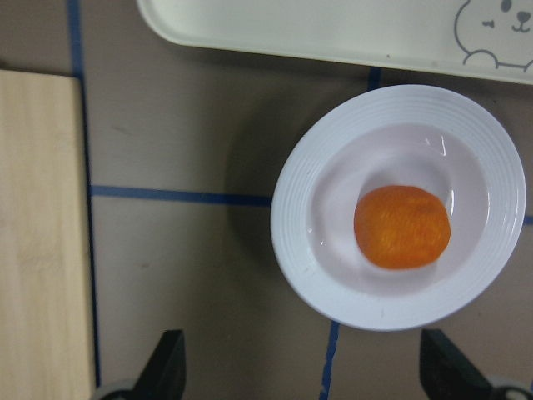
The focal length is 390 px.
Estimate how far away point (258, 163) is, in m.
0.340
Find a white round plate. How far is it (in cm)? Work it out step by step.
Pixel: (426, 137)
Endpoints: (285, 275), (510, 140)
Span in pixels = sqrt((510 - 285)**2 + (275 - 140)**2) = 262 px
Physical span ~ 22.3 cm
Distance from the camera = focal length * physical span / span in pixels = 390 * 22.3 / 262 = 33.2 cm
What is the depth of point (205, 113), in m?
0.328
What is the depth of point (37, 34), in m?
0.304
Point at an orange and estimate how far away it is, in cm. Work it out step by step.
Pixel: (400, 221)
Endpoints: (354, 227), (450, 227)
Span in pixels = 450 - 354 = 96 px
Physical span ~ 7.5 cm
Distance from the camera = focal length * physical span / span in pixels = 390 * 7.5 / 96 = 30.5 cm
